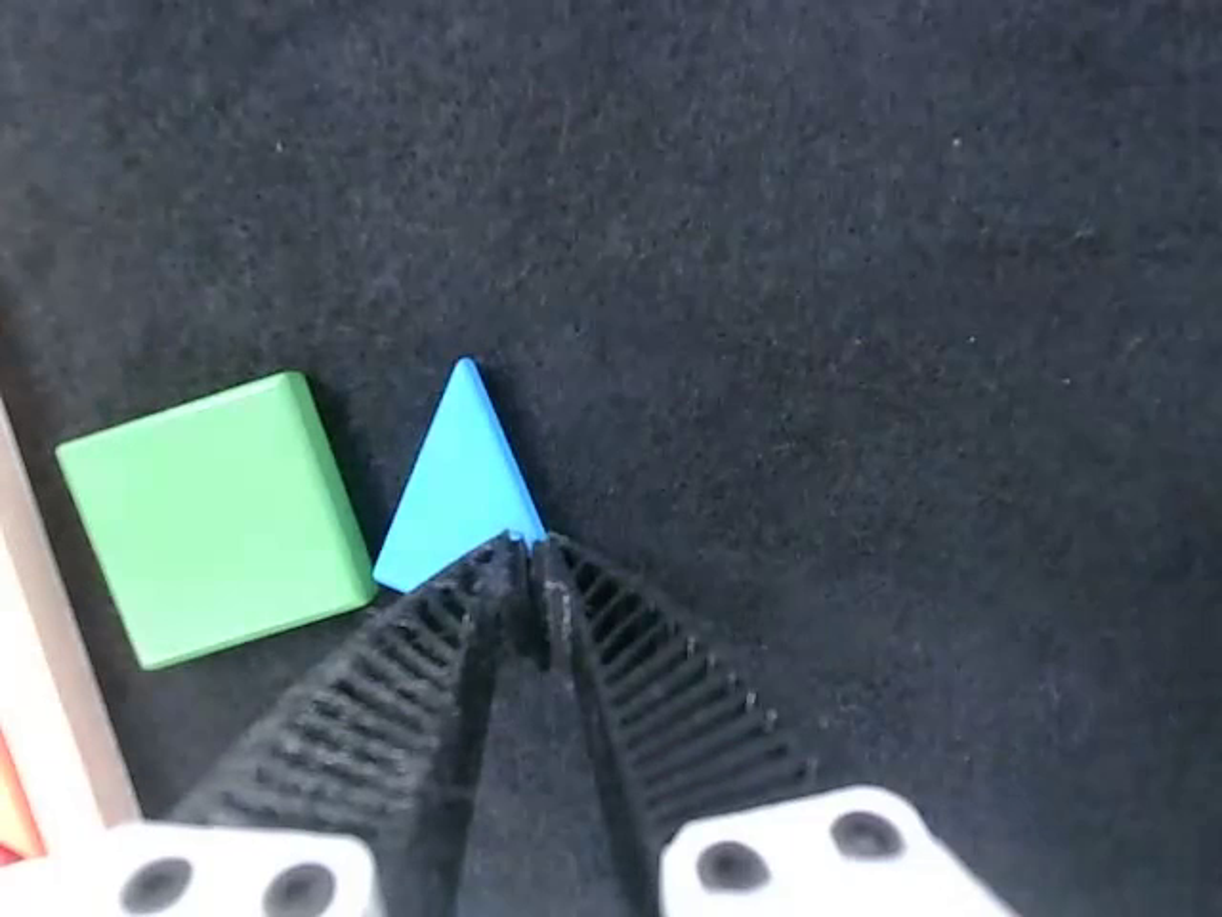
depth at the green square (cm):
12.8
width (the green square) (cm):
3.7
